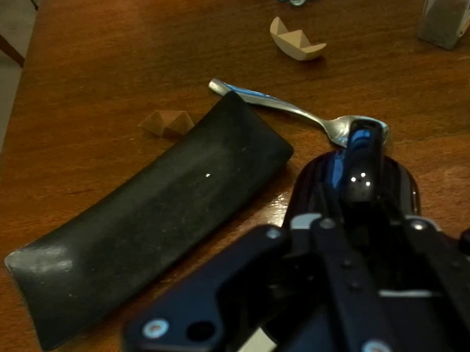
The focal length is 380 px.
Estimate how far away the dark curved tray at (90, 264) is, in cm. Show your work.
Physical size ≈ 25.5 cm
Edges: (27, 306), (270, 128)
Size in pixels = √((270 − 27)² + (306 − 128)²) = 301 px
Distance = focal length × physical size ÷ size in pixels = 380 × 25.5 ÷ 301 = 32.2 cm
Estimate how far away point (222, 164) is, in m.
0.358
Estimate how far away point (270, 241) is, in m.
0.114
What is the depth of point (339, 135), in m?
0.372
